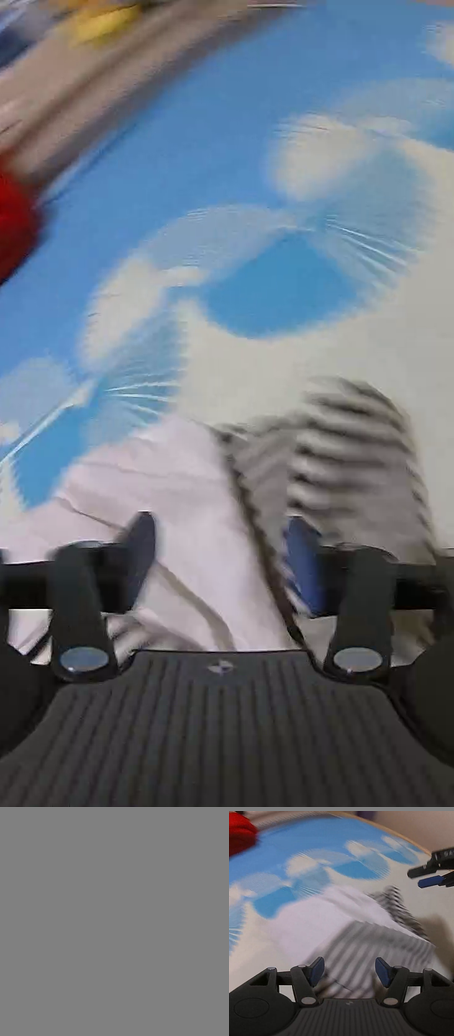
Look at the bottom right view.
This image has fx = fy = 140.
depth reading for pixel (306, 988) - 7.1cm
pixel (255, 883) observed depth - 41.2cm
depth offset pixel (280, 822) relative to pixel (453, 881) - 70.3cm
